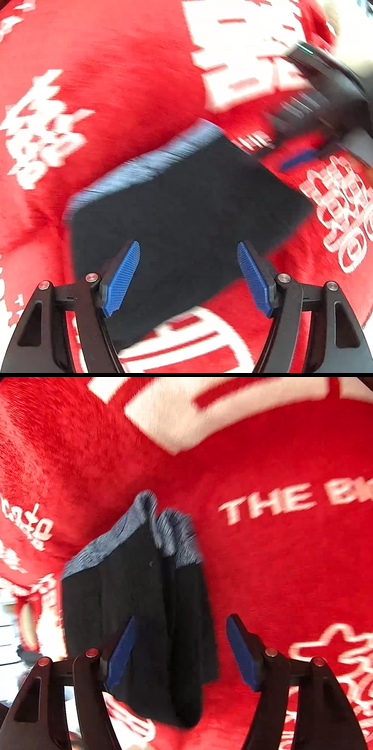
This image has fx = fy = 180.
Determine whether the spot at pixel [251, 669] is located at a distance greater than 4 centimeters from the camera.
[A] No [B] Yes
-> [B] Yes
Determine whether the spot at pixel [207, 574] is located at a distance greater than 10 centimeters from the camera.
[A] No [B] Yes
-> [B] Yes
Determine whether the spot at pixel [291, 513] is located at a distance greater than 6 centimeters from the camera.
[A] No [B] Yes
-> [B] Yes
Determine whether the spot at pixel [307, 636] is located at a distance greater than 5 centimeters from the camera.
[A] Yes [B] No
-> [A] Yes
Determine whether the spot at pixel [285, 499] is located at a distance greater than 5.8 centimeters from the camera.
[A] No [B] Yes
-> [B] Yes
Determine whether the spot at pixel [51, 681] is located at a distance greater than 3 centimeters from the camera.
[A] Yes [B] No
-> [A] Yes
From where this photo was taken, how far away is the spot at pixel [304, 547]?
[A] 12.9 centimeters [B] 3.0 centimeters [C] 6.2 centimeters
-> [A] 12.9 centimeters
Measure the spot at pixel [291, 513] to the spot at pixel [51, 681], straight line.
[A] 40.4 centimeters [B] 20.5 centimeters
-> [B] 20.5 centimeters
